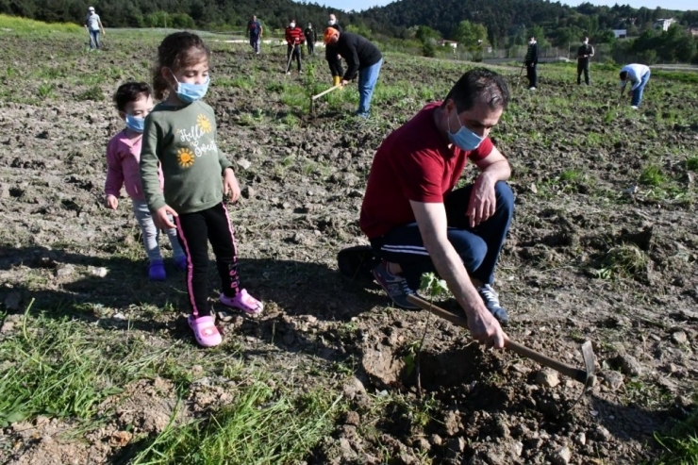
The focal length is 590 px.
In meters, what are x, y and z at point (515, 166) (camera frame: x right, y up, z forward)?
(1.67, 0.66, 5.96)

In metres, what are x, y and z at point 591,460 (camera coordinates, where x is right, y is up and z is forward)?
(0.91, -0.85, 2.22)

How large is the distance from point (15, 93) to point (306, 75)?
632cm

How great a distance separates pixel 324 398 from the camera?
8.25ft

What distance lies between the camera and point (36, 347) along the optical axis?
2723 millimetres

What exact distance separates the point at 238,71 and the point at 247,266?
11.2 meters

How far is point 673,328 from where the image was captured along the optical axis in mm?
3053

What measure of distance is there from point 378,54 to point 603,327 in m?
6.48

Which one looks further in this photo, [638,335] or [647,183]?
[647,183]

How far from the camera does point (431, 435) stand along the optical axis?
2404 mm

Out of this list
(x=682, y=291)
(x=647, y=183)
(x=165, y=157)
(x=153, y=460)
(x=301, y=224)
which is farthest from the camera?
(x=647, y=183)

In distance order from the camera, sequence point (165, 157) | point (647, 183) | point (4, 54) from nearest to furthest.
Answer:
point (165, 157) → point (647, 183) → point (4, 54)

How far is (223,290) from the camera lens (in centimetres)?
329

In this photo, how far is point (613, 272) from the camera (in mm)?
3637

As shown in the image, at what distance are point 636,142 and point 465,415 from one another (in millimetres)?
5927

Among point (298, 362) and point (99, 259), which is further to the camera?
point (99, 259)

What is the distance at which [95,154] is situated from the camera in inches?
239

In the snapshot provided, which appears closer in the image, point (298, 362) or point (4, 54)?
point (298, 362)

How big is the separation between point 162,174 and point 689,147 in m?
6.45

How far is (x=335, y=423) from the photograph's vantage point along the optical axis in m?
2.40

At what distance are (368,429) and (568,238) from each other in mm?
2270

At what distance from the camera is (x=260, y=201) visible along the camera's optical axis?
4988 millimetres

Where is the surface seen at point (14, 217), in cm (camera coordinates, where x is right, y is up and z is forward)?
(-246, 11, 438)
